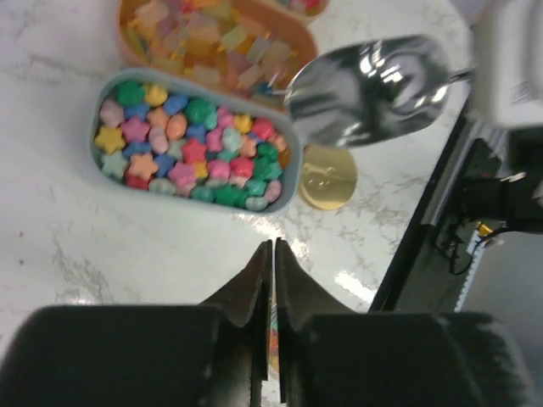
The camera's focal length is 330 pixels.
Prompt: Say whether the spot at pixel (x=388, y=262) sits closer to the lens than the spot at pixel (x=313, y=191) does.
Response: No

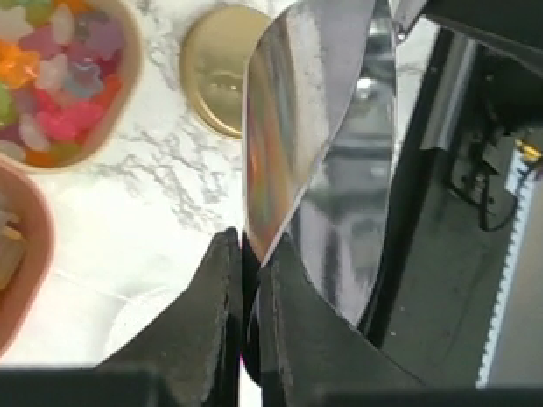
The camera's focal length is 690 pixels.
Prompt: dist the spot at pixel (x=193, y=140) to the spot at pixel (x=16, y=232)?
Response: About 12.4 centimeters

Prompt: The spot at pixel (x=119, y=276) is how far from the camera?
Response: About 38.7 centimeters

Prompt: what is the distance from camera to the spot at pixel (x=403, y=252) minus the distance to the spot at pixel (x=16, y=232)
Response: About 19.3 centimeters

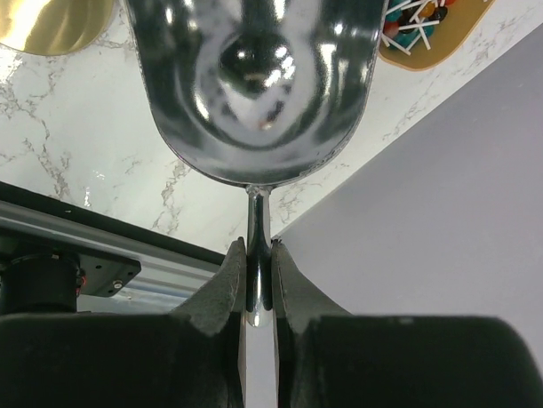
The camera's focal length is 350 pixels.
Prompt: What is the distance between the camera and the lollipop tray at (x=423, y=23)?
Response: About 28.0 centimeters

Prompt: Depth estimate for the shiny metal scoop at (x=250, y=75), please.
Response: About 10.7 centimeters

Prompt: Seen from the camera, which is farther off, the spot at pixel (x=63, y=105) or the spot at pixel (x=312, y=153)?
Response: The spot at pixel (x=63, y=105)

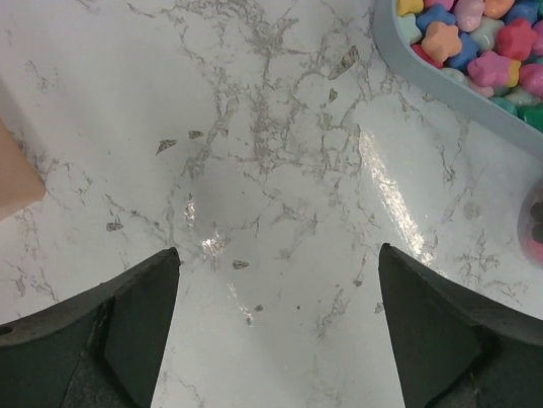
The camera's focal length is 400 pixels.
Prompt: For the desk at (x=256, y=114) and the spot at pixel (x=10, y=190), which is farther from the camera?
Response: The desk at (x=256, y=114)

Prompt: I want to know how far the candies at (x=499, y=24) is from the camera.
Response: About 24.0 centimeters

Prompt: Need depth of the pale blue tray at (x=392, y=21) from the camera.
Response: About 22.0 centimeters

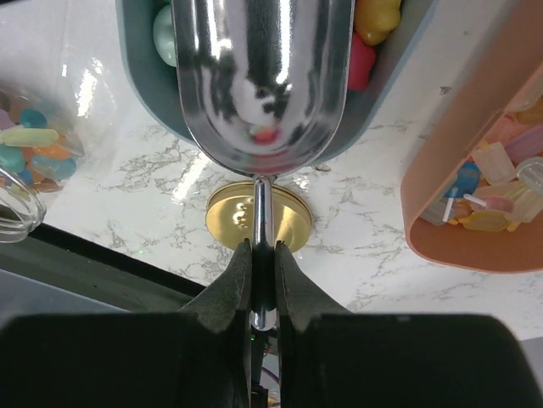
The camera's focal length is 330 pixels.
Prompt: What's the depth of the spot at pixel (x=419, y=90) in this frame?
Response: About 16.8 centimeters

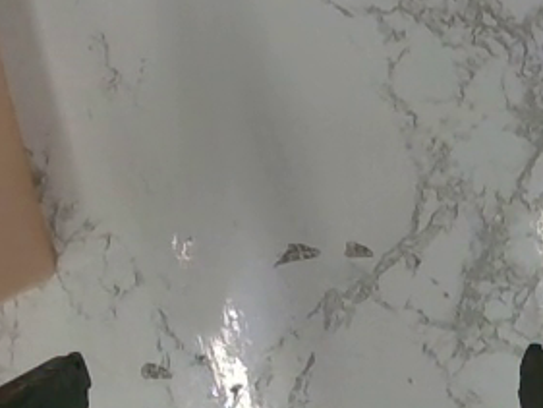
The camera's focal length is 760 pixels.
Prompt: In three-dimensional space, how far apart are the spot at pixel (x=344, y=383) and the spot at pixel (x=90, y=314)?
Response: About 8.9 centimeters

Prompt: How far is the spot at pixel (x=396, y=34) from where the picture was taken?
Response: About 24.5 centimeters

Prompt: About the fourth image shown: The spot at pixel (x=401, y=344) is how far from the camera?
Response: About 11.9 centimeters

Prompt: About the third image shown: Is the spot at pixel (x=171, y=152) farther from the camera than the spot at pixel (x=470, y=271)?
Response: No

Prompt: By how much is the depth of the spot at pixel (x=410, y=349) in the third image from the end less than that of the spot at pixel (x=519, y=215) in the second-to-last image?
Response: 9.3 centimeters

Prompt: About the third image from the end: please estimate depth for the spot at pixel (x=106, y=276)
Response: About 26.4 centimeters

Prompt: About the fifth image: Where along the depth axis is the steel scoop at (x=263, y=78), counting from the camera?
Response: About 11.9 centimeters

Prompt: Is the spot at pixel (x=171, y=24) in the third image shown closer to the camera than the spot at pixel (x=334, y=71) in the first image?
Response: Yes

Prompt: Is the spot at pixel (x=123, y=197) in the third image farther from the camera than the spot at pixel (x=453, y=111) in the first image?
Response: No

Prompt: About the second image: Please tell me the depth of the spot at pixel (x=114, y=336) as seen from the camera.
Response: About 38.5 centimeters

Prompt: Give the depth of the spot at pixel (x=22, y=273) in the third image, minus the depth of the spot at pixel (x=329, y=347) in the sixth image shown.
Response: 6.0 centimeters

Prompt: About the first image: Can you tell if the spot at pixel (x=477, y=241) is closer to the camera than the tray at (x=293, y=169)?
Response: No

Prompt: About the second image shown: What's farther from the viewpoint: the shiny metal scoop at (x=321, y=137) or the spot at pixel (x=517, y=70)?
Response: The spot at pixel (x=517, y=70)

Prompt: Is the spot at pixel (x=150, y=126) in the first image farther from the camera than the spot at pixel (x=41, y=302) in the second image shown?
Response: No

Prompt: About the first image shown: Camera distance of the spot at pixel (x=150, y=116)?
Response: About 29.6 centimeters

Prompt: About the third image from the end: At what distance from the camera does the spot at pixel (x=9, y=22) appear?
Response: About 24.0 centimeters

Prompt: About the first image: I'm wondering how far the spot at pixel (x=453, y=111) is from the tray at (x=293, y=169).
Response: About 32.1 centimeters

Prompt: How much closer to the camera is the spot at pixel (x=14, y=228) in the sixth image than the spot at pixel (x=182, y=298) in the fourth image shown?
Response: 3.6 centimeters

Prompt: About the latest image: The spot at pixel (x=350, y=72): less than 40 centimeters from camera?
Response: Yes

